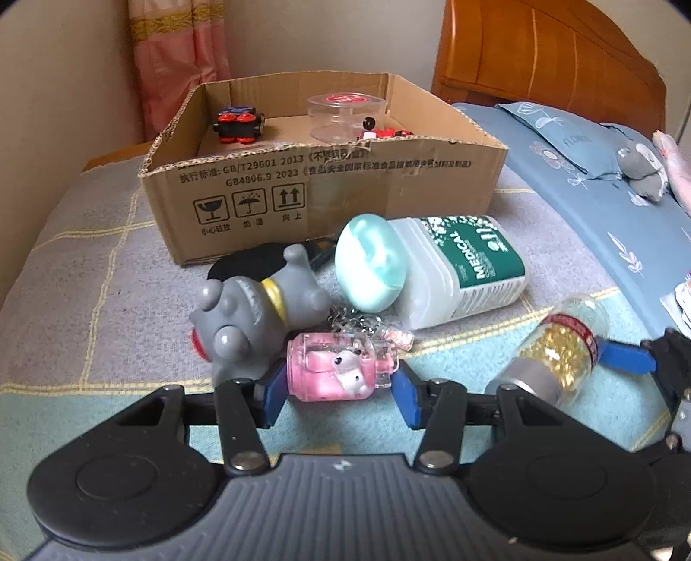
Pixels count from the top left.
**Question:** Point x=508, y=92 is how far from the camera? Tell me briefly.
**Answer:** Seen from the camera, point x=508, y=92 lies at a depth of 873 millimetres.

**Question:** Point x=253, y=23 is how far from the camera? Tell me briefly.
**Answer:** Seen from the camera, point x=253, y=23 lies at a depth of 723 millimetres.

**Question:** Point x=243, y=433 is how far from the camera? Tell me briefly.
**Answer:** Seen from the camera, point x=243, y=433 lies at a depth of 69 millimetres.

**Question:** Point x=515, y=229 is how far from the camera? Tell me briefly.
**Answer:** Seen from the camera, point x=515, y=229 lies at a depth of 265 millimetres.

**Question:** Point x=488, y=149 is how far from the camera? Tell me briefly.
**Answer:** Seen from the camera, point x=488, y=149 lies at a depth of 198 millimetres.

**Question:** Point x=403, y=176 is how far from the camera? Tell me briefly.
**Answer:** Seen from the camera, point x=403, y=176 lies at a depth of 201 millimetres.

